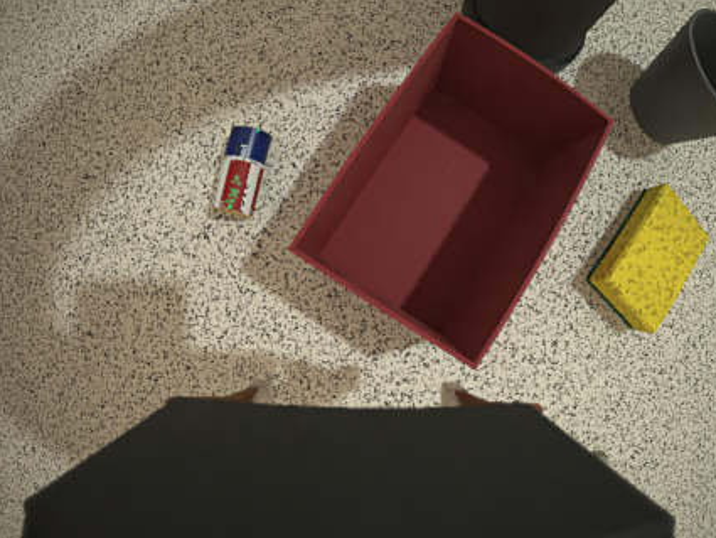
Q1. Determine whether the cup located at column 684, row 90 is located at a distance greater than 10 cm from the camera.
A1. Yep.

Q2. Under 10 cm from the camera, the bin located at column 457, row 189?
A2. Nope.

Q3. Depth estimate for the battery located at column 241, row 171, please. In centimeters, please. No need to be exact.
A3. Approximately 22 cm.

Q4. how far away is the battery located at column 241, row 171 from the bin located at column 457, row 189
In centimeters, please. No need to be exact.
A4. Approximately 13 cm.

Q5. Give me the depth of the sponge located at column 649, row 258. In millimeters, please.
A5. Approximately 213 mm.

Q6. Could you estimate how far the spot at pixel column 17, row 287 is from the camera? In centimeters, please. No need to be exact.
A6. Approximately 25 cm.

